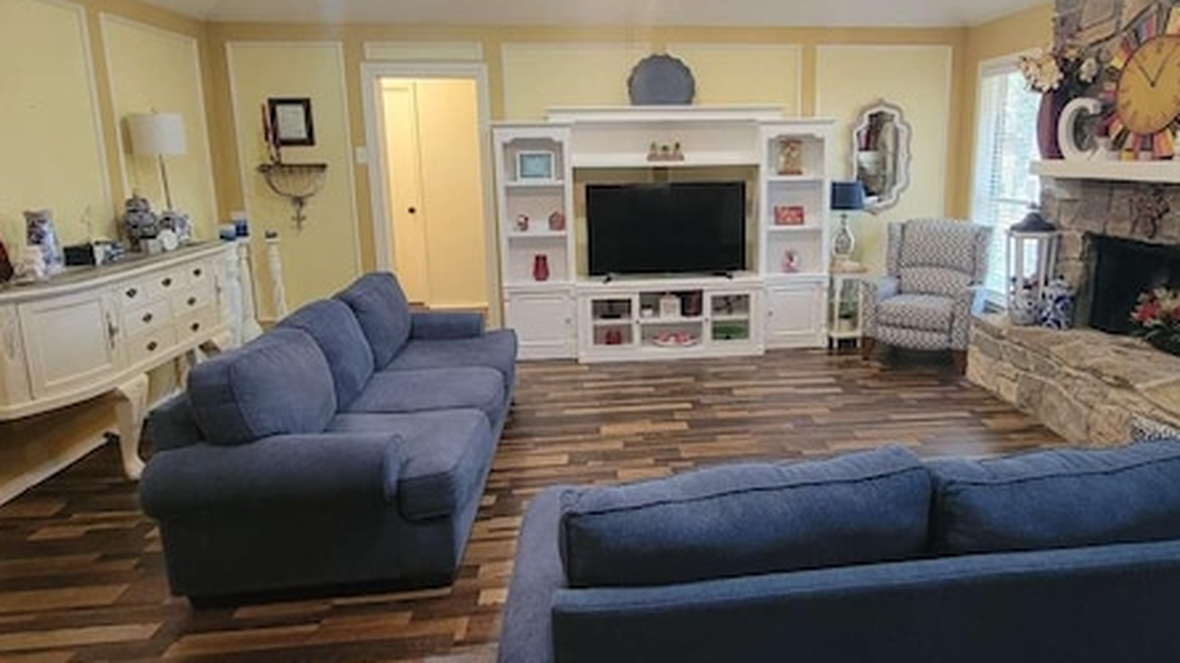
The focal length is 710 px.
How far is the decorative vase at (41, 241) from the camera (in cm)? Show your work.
Opposite edges: (33, 209), (52, 274)
True span ≈ 32.7 cm
Apparent span = √((52 − 33)² + (274 − 209)²) = 68 px
Depth = focal length × true span ÷ apparent span = 710 × 32.7 ÷ 68 = 341.4 cm
